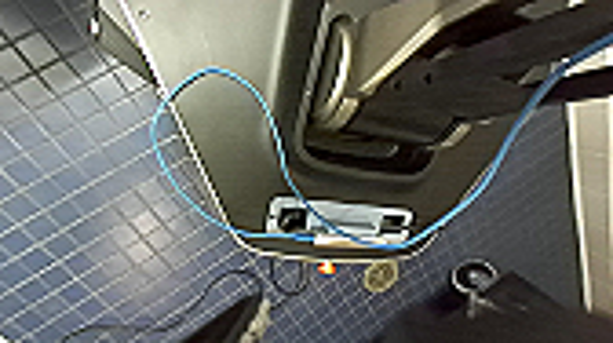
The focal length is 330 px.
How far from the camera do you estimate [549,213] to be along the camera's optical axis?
112.6 centimetres

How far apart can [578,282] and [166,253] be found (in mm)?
1591

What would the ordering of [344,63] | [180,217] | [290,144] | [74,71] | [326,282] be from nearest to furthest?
[344,63], [290,144], [74,71], [180,217], [326,282]

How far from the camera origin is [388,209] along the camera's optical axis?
0.468 metres

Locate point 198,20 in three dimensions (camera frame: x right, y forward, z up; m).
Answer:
(-0.108, 0.340, 0.168)

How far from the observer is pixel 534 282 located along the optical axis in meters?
1.238

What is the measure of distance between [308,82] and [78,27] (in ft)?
1.519

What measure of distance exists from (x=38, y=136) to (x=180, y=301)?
0.455m

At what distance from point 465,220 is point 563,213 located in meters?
0.451

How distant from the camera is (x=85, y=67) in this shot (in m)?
0.576

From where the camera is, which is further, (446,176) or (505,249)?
(505,249)

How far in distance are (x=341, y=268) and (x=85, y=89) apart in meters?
0.720

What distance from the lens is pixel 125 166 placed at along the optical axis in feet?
2.125

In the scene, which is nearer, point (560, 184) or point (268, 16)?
point (268, 16)

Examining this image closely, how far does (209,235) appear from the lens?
75.2cm

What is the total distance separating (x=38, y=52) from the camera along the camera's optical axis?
1.797 ft

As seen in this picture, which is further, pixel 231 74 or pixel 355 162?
pixel 355 162

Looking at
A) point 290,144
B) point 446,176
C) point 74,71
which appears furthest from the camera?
point 74,71

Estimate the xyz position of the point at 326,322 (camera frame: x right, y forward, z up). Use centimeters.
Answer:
(7.2, 96.7, -42.1)

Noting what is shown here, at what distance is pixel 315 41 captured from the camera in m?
0.348

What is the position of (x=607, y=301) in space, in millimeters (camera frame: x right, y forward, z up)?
(1210, 1286, -477)

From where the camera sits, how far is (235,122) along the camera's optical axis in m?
0.369

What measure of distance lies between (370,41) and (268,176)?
18.8 cm
